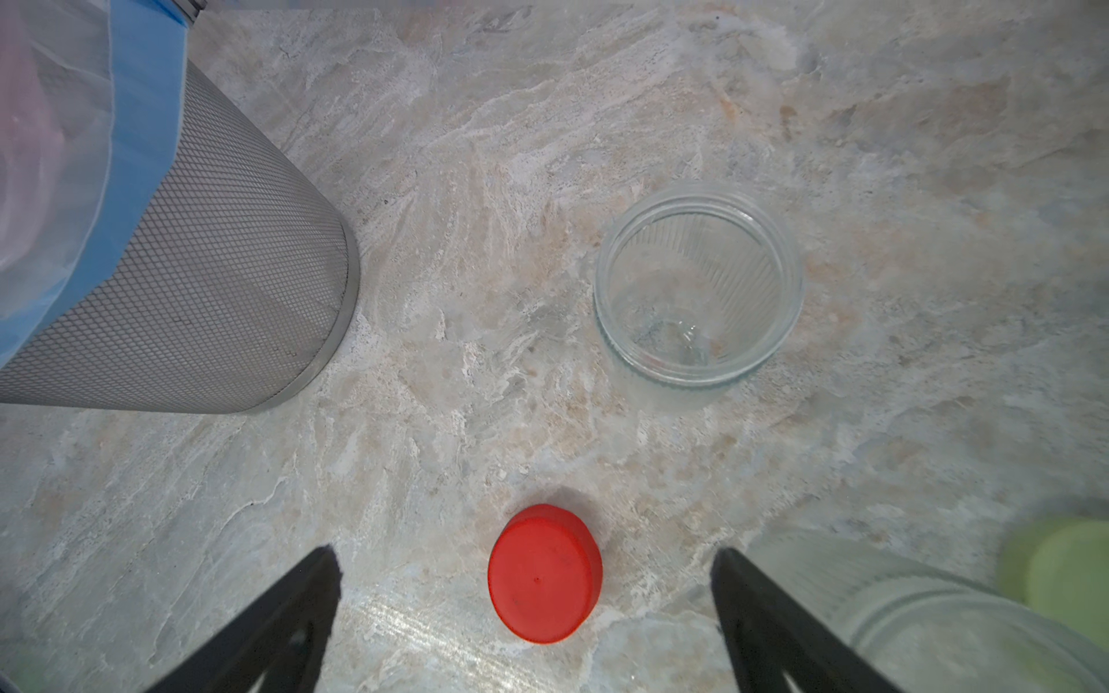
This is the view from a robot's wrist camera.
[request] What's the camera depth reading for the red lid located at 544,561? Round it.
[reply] From where the picture was taken, the red lid located at 544,561 is about 24 cm away.
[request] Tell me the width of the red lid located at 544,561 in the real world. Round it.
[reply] The breadth of the red lid located at 544,561 is about 7 cm.
